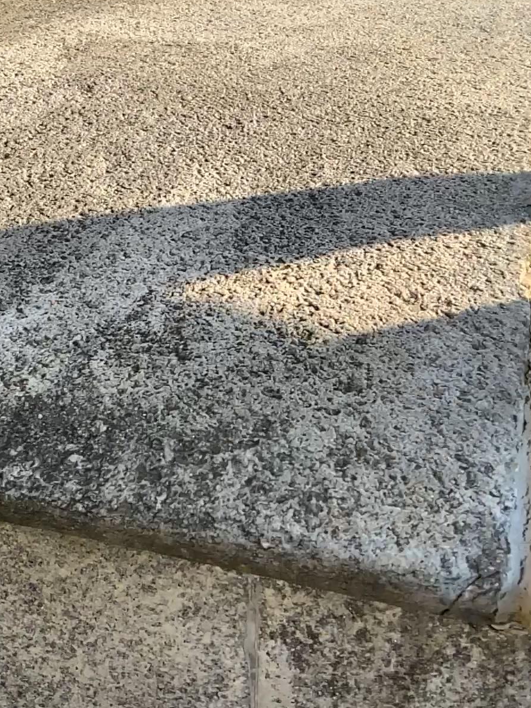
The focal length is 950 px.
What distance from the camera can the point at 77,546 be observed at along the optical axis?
2.45 ft

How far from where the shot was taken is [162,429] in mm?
606

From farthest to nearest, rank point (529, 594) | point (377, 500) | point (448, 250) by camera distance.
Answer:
point (448, 250) → point (377, 500) → point (529, 594)

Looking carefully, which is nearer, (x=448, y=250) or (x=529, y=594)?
(x=529, y=594)

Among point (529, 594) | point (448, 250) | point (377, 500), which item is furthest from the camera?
point (448, 250)

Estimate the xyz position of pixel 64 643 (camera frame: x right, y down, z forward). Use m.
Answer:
(-0.17, 0.24, 0.82)

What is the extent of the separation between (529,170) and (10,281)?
0.51 m

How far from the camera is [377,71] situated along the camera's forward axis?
1.20m

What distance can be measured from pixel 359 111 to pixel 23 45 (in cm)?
55

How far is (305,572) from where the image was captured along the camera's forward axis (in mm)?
541

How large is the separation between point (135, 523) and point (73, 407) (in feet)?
0.36

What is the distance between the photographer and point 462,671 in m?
0.71

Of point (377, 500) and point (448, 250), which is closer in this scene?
point (377, 500)

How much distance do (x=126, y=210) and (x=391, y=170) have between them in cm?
26

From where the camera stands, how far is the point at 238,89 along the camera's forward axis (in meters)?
1.13

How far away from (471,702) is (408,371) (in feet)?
0.85

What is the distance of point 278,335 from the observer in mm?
686

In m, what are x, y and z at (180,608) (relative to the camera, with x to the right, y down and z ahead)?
(-0.07, 0.20, 0.76)

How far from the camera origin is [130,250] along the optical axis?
79cm

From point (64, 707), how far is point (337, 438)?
44 centimetres

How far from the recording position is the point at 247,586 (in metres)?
0.72

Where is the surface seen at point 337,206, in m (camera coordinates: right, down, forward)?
(0.07, -0.14, 0.87)
